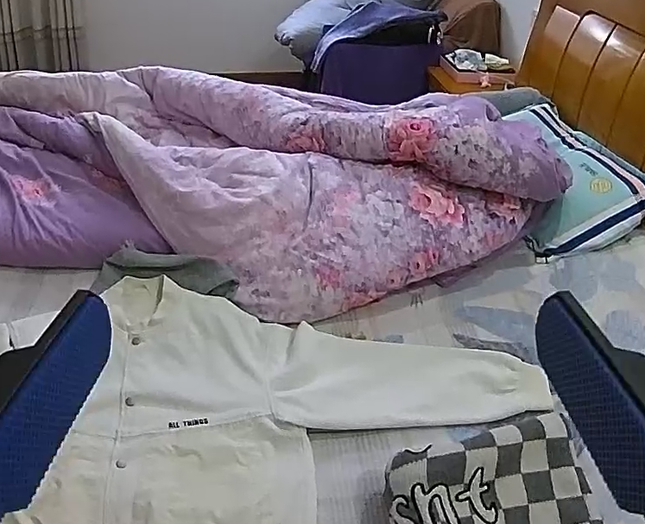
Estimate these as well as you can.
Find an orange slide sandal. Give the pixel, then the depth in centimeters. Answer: This image doesn't seem to have an orange slide sandal in it.
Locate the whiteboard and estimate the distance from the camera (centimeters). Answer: I don't see any whiteboard in this image.
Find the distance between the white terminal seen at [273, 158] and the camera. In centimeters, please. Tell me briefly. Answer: This photo doesn't show any white terminal.
Locate the folded grey-and-white checkered garment and estimate the distance from the camera (centimeters). Answer: [502, 519], 62.1 cm
